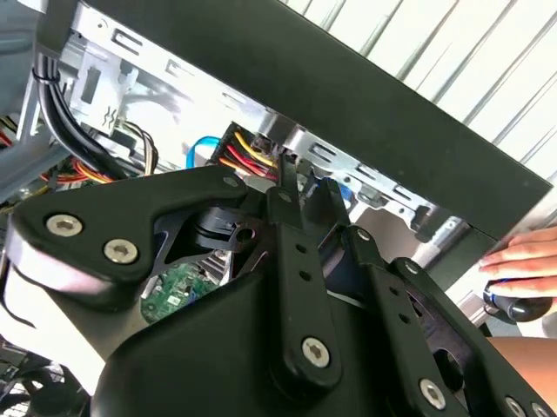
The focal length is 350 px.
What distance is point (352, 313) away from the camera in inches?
3.57

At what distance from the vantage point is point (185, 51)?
13.1 cm

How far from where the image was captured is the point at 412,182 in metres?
0.158

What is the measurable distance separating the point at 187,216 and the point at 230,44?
7.2 cm

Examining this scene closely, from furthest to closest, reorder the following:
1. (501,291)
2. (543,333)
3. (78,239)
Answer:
(543,333) → (501,291) → (78,239)

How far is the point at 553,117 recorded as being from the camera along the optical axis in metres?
0.323

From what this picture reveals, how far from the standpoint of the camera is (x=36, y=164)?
0.244 m

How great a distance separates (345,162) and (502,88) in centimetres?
24.9

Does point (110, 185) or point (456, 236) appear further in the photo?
point (456, 236)

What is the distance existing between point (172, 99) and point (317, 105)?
0.681ft

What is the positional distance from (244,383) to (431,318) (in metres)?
0.072

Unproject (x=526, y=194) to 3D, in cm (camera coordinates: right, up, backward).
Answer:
(11.8, 0.6, -16.1)

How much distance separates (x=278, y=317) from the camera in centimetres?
7.0

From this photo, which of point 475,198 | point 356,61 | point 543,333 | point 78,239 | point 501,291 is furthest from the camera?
point 543,333

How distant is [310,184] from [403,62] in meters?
0.189

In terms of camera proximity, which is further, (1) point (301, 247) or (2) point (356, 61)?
(2) point (356, 61)

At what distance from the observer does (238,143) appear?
0.592ft

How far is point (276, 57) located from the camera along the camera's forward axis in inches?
5.22

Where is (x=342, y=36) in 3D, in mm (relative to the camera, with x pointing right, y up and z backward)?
(54, 142, -287)

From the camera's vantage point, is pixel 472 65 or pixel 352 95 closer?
pixel 352 95

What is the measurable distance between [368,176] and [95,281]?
0.416 feet

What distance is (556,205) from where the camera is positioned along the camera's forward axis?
1.203ft

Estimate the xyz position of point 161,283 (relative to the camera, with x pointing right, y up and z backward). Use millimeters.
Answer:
(-133, -88, -391)
